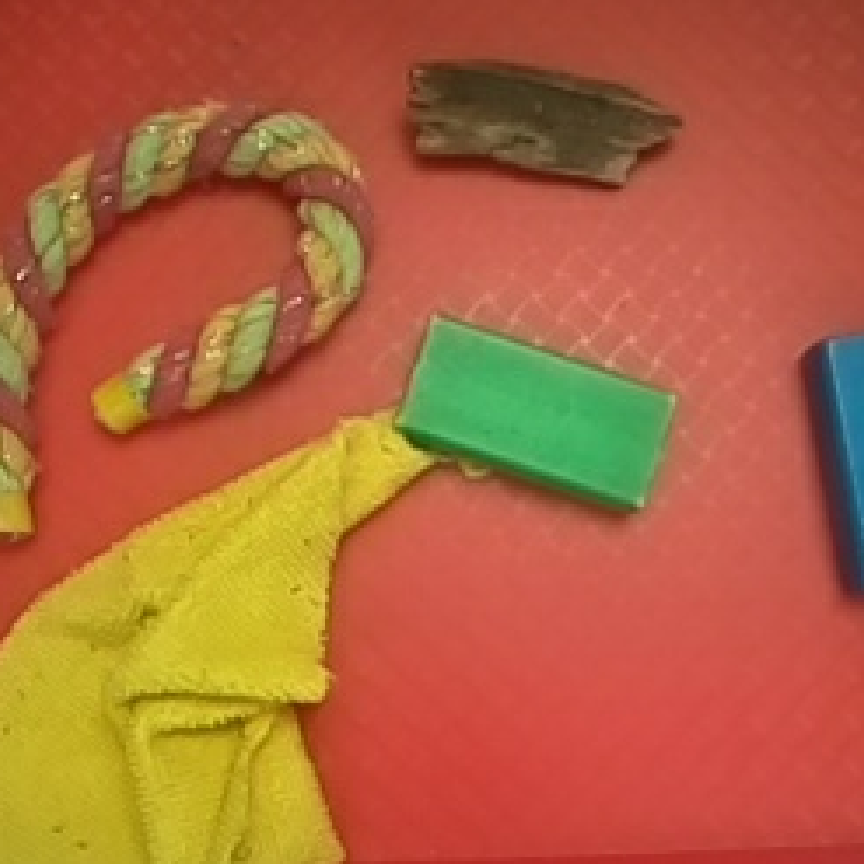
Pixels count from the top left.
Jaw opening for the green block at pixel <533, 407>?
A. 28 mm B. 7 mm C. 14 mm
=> A.
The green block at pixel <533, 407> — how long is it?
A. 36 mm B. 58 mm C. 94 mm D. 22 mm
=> B.
